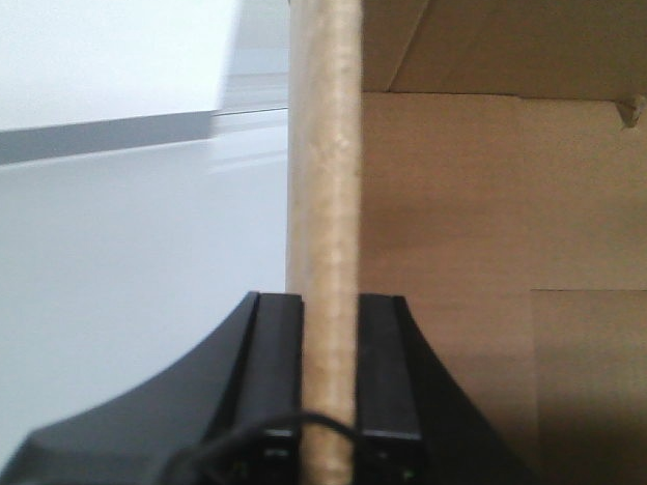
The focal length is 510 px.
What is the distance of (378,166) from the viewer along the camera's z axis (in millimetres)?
346

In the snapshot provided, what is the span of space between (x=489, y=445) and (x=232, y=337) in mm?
44

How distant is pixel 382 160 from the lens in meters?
0.345

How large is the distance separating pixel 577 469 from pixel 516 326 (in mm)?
91

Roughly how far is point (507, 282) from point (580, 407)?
0.287ft

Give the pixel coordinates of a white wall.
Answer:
[107, 55]

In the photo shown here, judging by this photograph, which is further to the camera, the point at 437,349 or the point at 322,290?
the point at 437,349

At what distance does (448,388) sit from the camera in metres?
0.084

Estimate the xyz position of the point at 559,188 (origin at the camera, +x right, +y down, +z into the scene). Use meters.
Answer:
(0.151, -0.035, 0.334)

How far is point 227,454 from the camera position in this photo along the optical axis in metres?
0.068

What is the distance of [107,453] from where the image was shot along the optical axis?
0.058 metres

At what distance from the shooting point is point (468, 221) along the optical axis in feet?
1.084

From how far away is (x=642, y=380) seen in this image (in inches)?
13.56

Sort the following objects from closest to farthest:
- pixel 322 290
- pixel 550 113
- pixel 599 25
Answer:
pixel 322 290
pixel 599 25
pixel 550 113

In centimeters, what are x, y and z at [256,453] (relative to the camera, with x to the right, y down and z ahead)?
(-1.0, 3.0, 7.5)

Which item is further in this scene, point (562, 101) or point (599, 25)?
point (562, 101)

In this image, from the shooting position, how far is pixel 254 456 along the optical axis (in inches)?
2.96

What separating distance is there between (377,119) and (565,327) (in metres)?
0.183

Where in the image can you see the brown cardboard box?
(459, 199)
